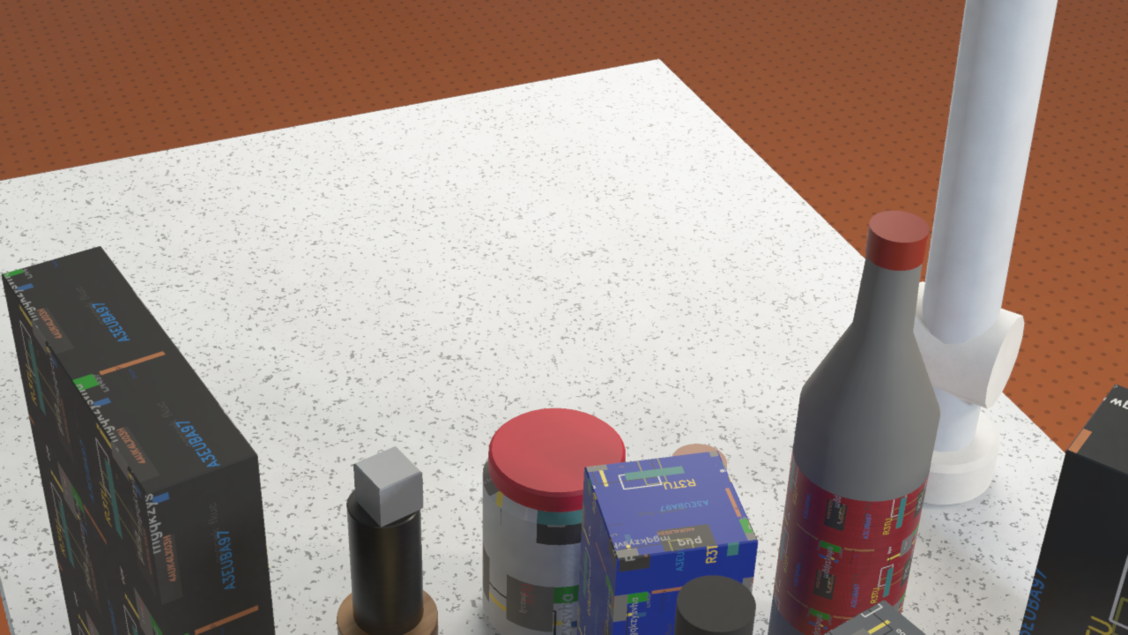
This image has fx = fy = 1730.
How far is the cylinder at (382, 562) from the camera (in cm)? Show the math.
Physical size ≈ 3.9 cm
Edges: (350, 563), (421, 561)
Size in pixels = √((421 − 350)² + (563 − 561)²) = 71 px
Depth = focal length × physical size ÷ size in pixels = 1730 × 3.9 ÷ 71 = 95.0 cm
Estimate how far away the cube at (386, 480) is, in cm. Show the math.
Physical size ≈ 3.6 cm
Edges: (375, 454), (402, 516)
Size in pixels = √((402 − 375)² + (516 − 454)²) = 68 px
Depth = focal length × physical size ÷ size in pixels = 1730 × 3.6 ÷ 68 = 91.6 cm
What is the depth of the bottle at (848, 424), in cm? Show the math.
Physical size ≈ 7.4 cm
Edges: (796, 417), (935, 436)
Size in pixels = √((935 − 796)² + (436 − 417)²) = 140 px
Depth = focal length × physical size ÷ size in pixels = 1730 × 7.4 ÷ 140 = 91.4 cm
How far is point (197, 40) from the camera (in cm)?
351.7
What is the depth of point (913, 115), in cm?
334.0
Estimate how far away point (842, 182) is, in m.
3.132
